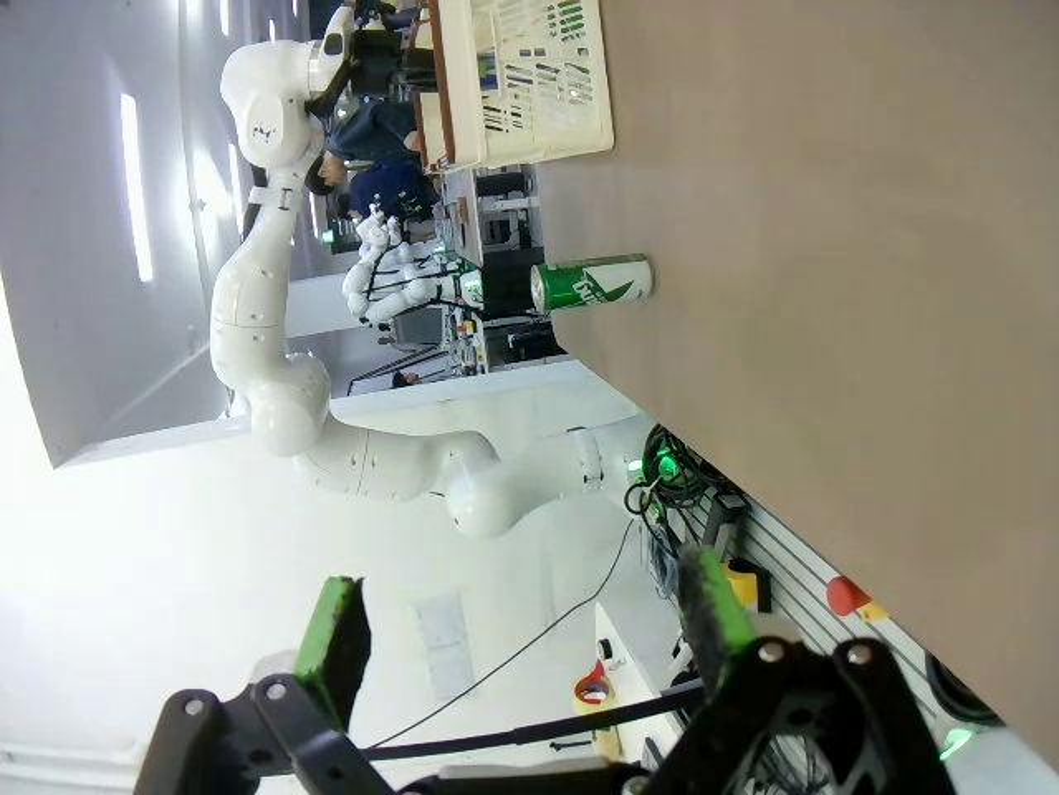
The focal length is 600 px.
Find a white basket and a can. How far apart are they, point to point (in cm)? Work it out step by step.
White basket: at (546, 111), depth ~ 64.6 cm
Can: at (608, 280), depth ~ 64.2 cm
Gap across the image ~ 22.0 cm
Depth gap = 64.6 - 64.2 = 0.4 cm
Distance = sqrt(gap across the image**2 + depth gap**2) = sqrt(22.0**2 + 0.4**2) = 22.0 cm
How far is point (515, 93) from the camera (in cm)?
62.8
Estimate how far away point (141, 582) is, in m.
1.874
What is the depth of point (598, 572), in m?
2.316
